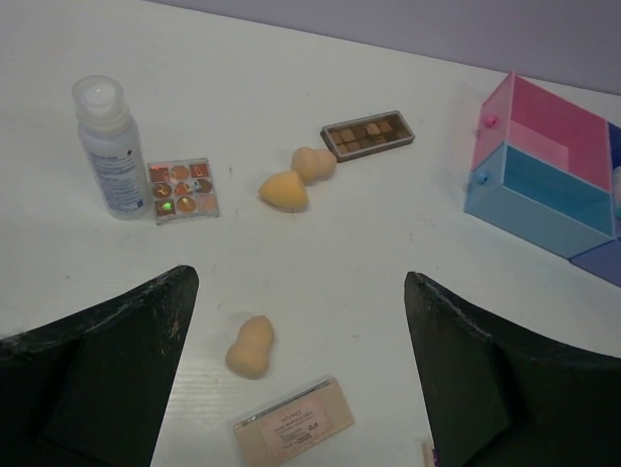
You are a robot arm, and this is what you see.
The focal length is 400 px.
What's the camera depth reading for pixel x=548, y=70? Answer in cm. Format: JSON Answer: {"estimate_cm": 70.1}
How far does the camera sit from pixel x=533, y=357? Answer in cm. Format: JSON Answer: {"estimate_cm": 6.8}
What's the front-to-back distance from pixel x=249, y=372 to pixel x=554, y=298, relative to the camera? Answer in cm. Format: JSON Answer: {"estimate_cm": 15.6}
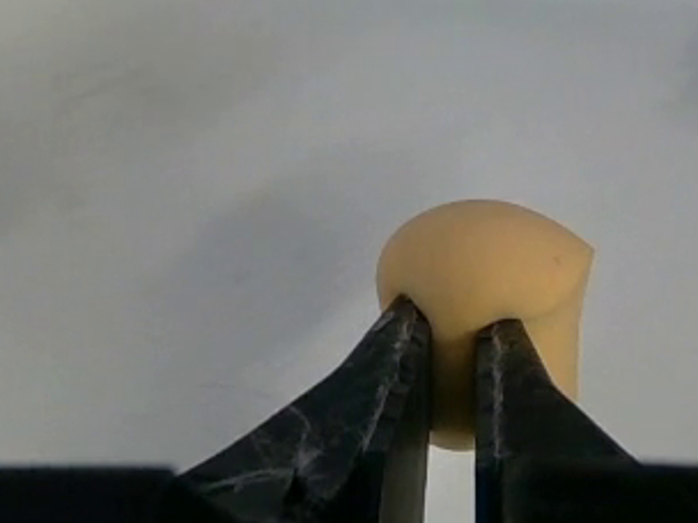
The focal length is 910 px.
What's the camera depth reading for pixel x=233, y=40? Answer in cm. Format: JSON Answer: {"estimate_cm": 27.7}
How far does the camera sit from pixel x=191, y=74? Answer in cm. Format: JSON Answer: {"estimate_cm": 27.1}
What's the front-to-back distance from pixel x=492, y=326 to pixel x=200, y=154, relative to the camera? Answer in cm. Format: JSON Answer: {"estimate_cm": 13.9}
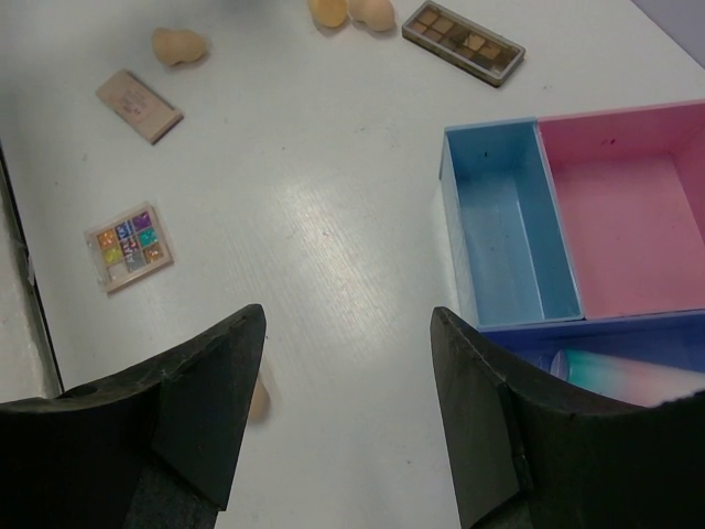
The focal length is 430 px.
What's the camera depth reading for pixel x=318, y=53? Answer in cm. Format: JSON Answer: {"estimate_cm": 48.7}
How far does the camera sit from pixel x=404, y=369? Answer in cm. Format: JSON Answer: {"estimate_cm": 36.7}
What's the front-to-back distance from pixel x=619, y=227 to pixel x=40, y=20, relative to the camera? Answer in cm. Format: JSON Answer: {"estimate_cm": 16.1}
